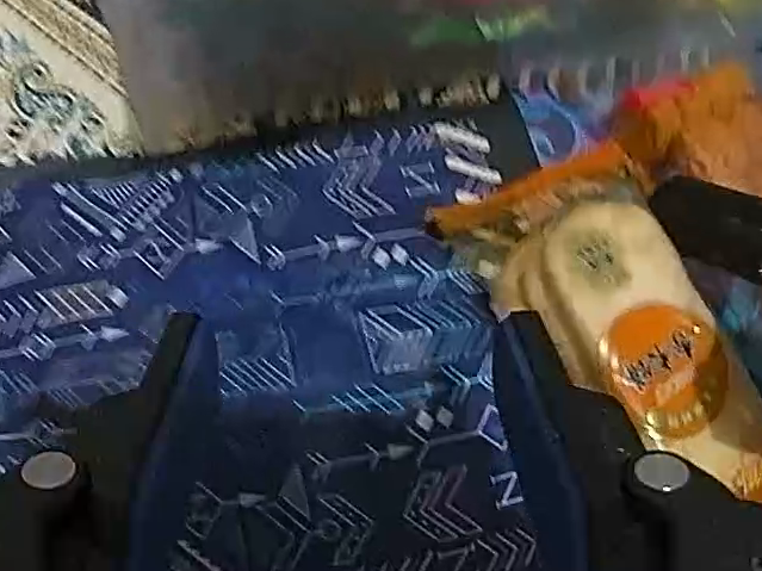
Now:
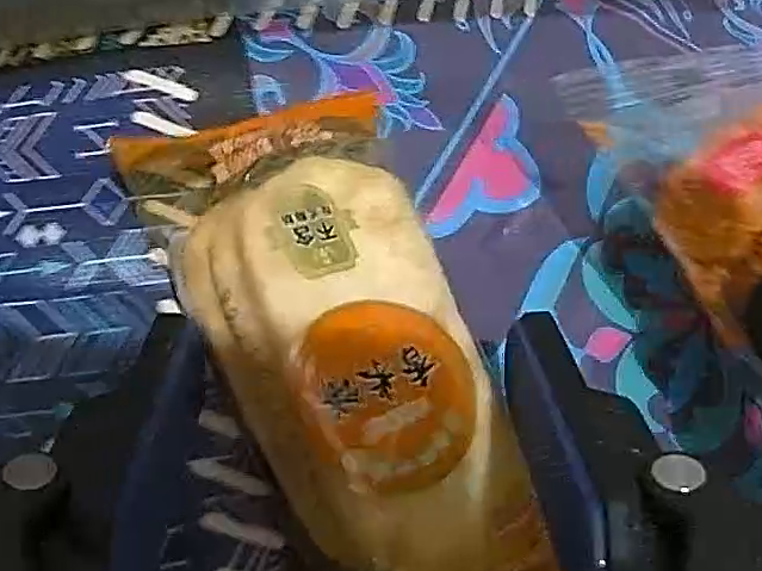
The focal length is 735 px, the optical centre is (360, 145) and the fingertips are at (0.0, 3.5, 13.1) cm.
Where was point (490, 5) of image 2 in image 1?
[679, 63]
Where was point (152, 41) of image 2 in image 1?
[444, 99]
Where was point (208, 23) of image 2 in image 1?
[483, 84]
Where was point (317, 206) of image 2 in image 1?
[598, 241]
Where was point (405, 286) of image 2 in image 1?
[667, 293]
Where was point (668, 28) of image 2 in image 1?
out of view
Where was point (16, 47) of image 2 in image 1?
[329, 103]
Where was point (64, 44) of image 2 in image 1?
[373, 102]
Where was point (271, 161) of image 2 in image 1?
[559, 212]
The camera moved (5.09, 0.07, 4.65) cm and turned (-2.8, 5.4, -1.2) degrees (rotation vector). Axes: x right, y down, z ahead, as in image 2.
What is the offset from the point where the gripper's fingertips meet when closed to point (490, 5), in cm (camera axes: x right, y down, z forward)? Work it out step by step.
In image 1: (679, 63)
Lens distortion: too large to triangulate
Depth by eye ≈ 18.5 cm
Right of the camera = (x - centre x) * depth / focal length = (490 - 360) * 18.5 / 735 = 3.3 cm
Down from the camera = (y - centre y) * depth / focal length = (5 - 145) * 18.5 / 735 = -3.5 cm
Offset = (right, down, depth) - fingertips = (3.3, -3.5, 18.5) - (0.0, 3.5, 13.1) = (3.3, -7.0, 5.4) cm
Between the fingers? no
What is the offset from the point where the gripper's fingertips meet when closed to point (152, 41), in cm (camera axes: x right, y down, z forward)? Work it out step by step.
In image 1: (444, 99)
Lens distortion: small
Corrected for the turn = (444, 99) rotated by (2.8, -5.4, 1.2) degrees = (376, 64)
Disparity in x = 376 - 152 = 224 px
Pixels from centre = 376 - 360 = 16 px
Depth = (focal length * move right - pixels from centre * move ahead) / disparity = (735 * 5.09 - 16 * 4.65) / 224 = (3741.15 - 74.4) / 224 = 3666.75 / 224 = 16.4 cm
Right of the camera ≈ -4.8 cm
Down from the camera ≈ -2.4 cm
Offset = (right, down, depth) - fingertips = (-4.8, -2.4, 16.4) - (0.0, 3.5, 13.1) = (-4.8, -5.9, 3.3) cm
Between the fingers? no
